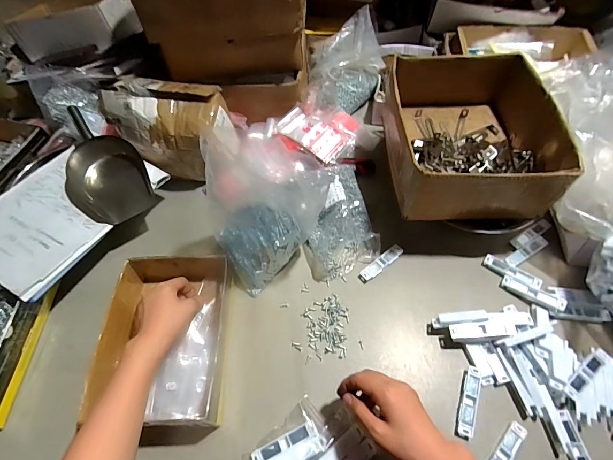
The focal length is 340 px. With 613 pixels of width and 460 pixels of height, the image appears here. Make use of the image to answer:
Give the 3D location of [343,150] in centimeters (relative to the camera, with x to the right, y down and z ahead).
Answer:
(8.2, -17.6, 75.3)

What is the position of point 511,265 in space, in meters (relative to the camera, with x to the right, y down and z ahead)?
(0.366, 0.064, 0.614)

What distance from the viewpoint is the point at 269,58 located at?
0.716 metres

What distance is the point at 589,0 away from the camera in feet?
2.557

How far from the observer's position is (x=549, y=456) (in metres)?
0.467

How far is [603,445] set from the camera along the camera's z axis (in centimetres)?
48.4

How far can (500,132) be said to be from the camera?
26.93 inches

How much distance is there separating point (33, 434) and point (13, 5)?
41.57 inches

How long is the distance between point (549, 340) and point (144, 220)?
0.759 m

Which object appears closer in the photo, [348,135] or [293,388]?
[293,388]

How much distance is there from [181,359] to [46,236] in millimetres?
326

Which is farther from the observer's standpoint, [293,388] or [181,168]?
[181,168]

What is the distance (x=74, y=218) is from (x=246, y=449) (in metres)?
0.483

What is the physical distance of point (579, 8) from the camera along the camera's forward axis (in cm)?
78.3

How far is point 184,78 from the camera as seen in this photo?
73.5 cm

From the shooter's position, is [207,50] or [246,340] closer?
[246,340]

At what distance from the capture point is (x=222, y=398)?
511 mm

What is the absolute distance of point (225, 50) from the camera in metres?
0.686

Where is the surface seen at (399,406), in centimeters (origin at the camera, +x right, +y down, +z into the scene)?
(10.4, 19.8, 38.3)

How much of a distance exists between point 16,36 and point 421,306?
1063mm

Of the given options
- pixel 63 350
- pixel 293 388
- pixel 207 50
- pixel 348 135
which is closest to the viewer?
pixel 293 388

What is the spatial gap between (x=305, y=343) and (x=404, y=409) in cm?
20.9

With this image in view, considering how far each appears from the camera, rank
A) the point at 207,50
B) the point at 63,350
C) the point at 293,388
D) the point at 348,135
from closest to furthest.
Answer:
the point at 293,388, the point at 63,350, the point at 207,50, the point at 348,135
